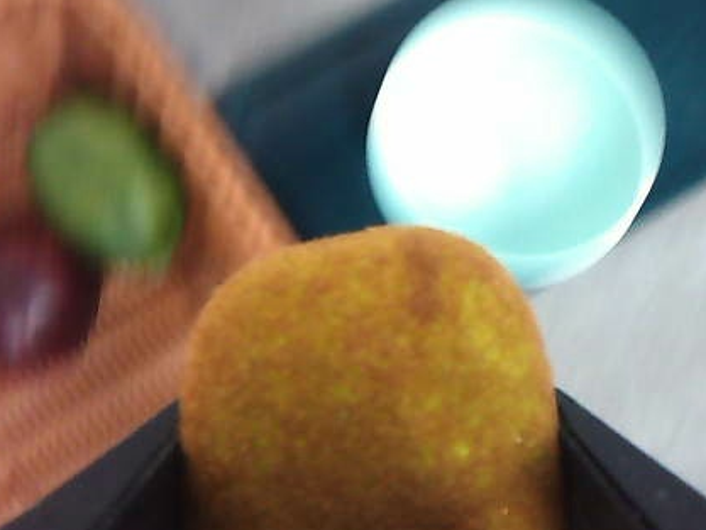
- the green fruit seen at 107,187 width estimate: 5.3 centimetres
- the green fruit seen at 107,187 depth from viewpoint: 31.2 centimetres
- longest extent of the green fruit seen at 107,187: 7.6 centimetres
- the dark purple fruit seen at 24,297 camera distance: 30.3 centimetres
